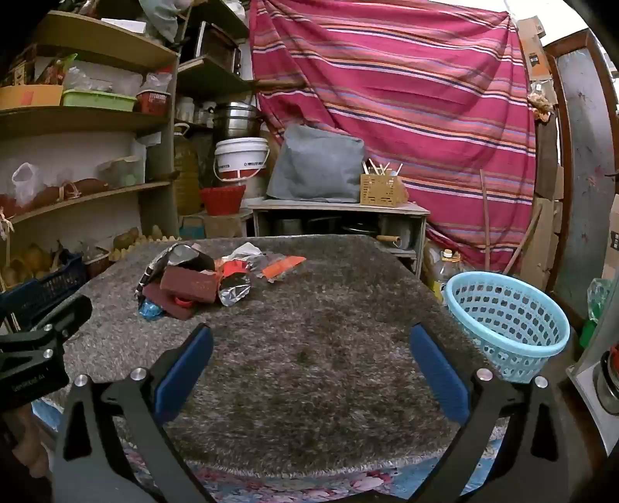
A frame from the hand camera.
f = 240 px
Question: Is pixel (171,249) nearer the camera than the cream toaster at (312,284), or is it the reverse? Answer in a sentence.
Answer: I don't see the cream toaster anywhere in the frame.

Question: From this vantage point, how far off is the rug at (310,368)? [centimetres] Tell me briefly.
Answer: Roughly 22.2 centimetres from the viewpoint.

Question: Quick one: depth of pixel (171,227)? [centimetres] Answer in a sentence.
Answer: Pixel (171,227) sits about 96.9 centimetres away.

